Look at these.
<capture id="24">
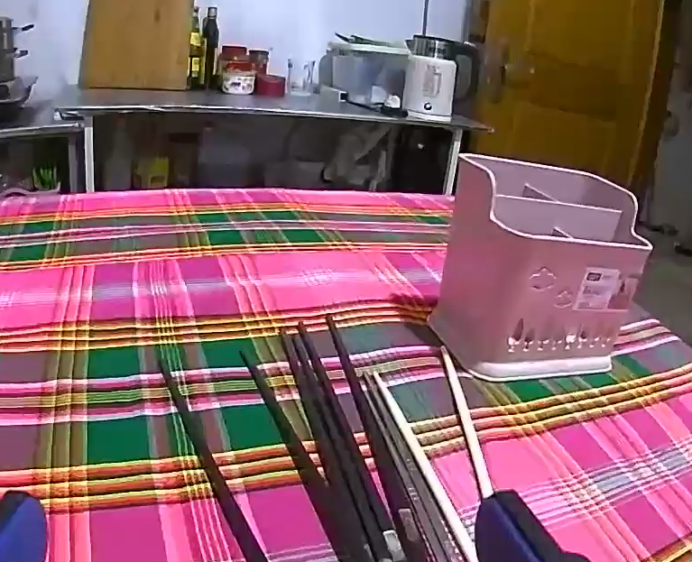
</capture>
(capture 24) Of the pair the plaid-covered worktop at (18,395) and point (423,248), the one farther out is point (423,248).
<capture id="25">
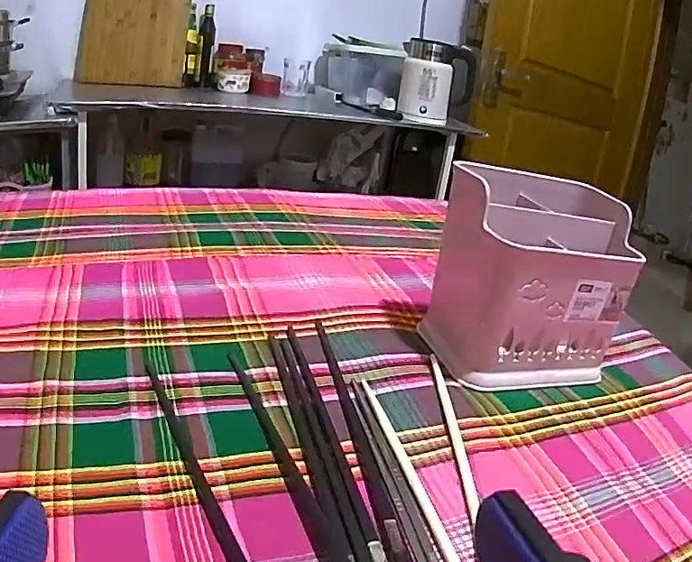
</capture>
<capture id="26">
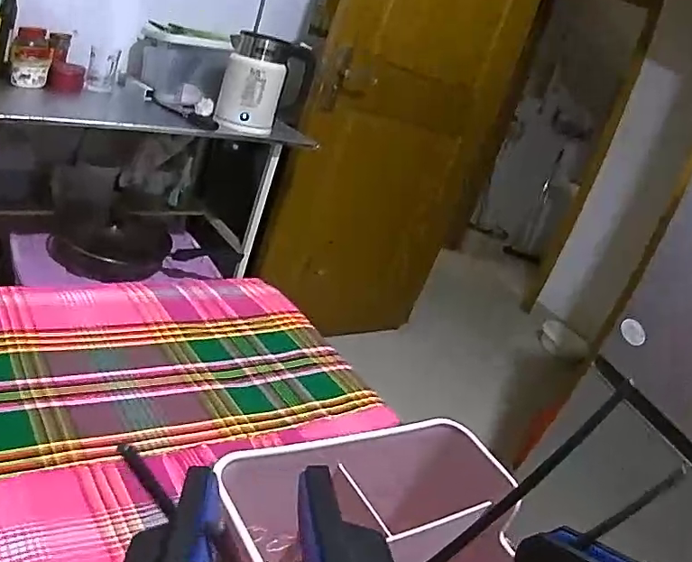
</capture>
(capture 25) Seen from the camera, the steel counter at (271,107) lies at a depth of 139.5 cm.
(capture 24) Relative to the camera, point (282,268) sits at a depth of 50.2 cm.
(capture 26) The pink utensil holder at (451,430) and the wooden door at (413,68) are 150.8 cm apart.
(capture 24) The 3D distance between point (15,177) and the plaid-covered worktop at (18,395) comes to 113.7 cm.
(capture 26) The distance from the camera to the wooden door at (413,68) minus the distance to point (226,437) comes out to 119.1 cm.
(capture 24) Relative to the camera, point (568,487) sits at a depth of 29.4 cm.
